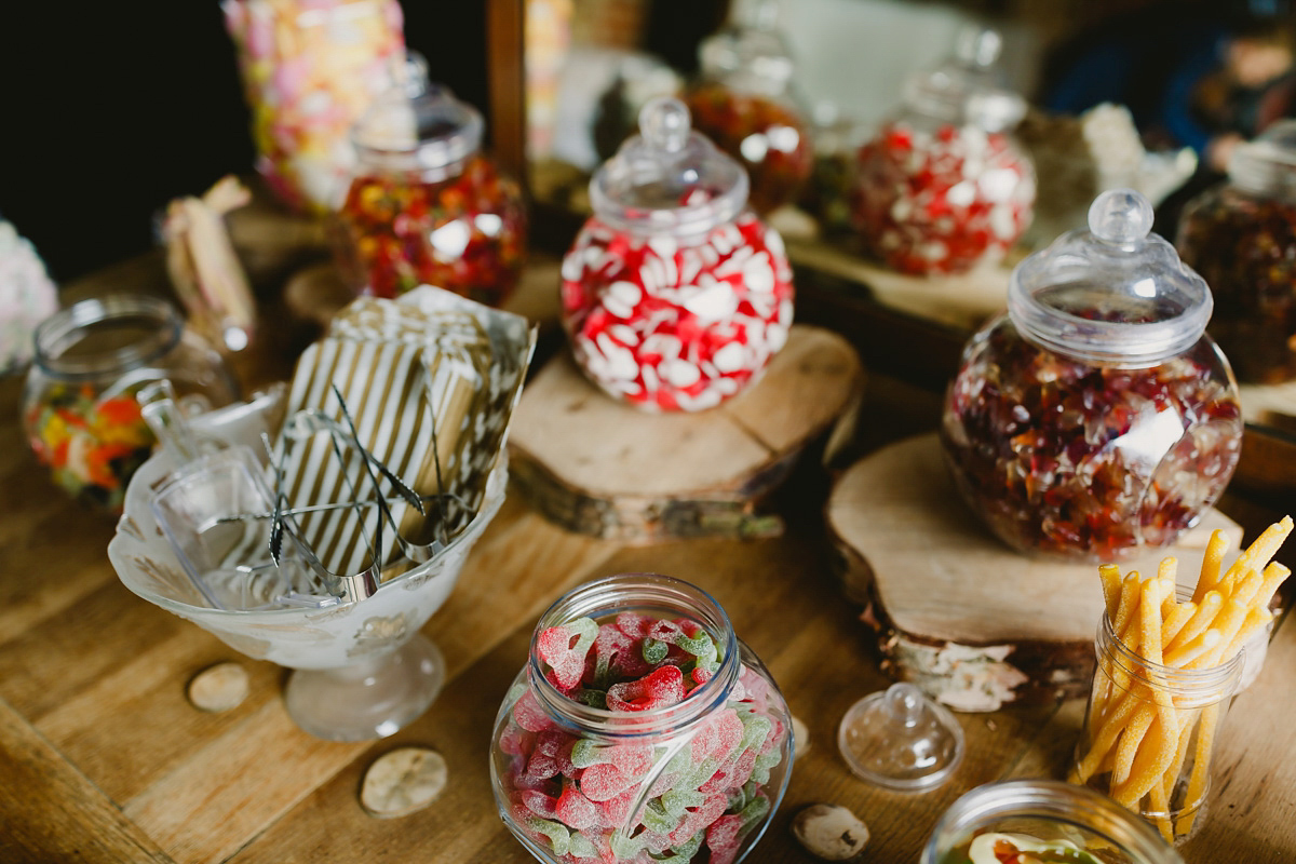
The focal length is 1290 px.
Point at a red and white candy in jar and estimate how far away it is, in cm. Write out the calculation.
Position in the image: (674, 272)
Opposite edges: (663, 98), (682, 409)
Apparent span = √((682 - 663)² + (409 - 98)²) = 312 px
True span ≈ 21.2 cm
Depth = focal length · true span / apparent span = 1290 · 21.2 / 312 = 87.7 cm
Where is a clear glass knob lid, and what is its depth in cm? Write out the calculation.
Position in the image: (1109, 291)
Opposite edges: (1009, 283), (1211, 298)
Apparent span = √((1211 - 1009)² + (298 - 283)²) = 203 px
True span ≈ 11.4 cm
Depth = focal length · true span / apparent span = 1290 · 11.4 / 203 = 72.4 cm
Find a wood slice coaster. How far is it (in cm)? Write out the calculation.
Position in the image: (971, 584)
Opposite edges: (827, 518), (1091, 638)
Apparent span = √((1091 - 827)² + (638 - 518)²) = 290 px
True span ≈ 17.8 cm
Depth = focal length · true span / apparent span = 1290 · 17.8 / 290 = 79.2 cm
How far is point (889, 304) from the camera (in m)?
1.048
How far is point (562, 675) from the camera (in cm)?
64.7
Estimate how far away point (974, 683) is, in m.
0.774
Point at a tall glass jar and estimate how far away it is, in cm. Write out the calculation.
Position in the image: (1094, 396)
Opposite edges: (1063, 557), (1135, 192)
Apparent span = √((1135 - 1063)² + (557 - 192)²) = 372 px
True span ≈ 21.3 cm
Depth = focal length · true span / apparent span = 1290 · 21.3 / 372 = 73.9 cm
